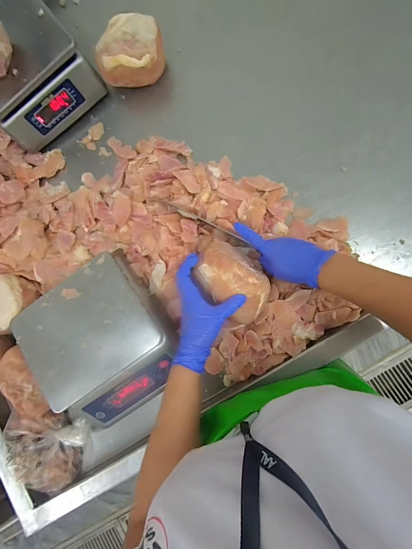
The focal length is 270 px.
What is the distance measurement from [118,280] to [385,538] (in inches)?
16.23

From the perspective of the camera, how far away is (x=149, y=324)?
1.496 feet

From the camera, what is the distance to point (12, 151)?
0.618 metres

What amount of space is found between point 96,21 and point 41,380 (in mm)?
827

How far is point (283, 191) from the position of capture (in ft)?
1.780

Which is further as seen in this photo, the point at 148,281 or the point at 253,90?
the point at 253,90

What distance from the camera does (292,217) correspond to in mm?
538

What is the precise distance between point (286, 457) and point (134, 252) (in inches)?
16.42

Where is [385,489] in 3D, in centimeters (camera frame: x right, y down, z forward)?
(10.8, 13.0, 16.4)

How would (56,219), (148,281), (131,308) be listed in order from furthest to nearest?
(56,219) → (148,281) → (131,308)

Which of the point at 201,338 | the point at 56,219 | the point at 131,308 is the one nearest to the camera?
the point at 201,338

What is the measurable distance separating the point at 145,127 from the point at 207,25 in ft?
0.863

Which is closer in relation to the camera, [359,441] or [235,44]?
[359,441]

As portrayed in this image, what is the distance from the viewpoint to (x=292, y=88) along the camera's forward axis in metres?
0.593

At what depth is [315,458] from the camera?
0.669 ft

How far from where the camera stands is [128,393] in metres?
0.494

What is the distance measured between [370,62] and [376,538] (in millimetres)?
741

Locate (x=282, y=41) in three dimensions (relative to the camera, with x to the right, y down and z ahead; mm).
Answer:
(165, -507, 590)

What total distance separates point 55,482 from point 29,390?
0.180 m

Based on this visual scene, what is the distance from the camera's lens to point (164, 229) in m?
0.522

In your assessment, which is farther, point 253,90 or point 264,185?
point 253,90

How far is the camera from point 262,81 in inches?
24.16

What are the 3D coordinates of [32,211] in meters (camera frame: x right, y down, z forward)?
(-0.382, -0.140, 0.596)
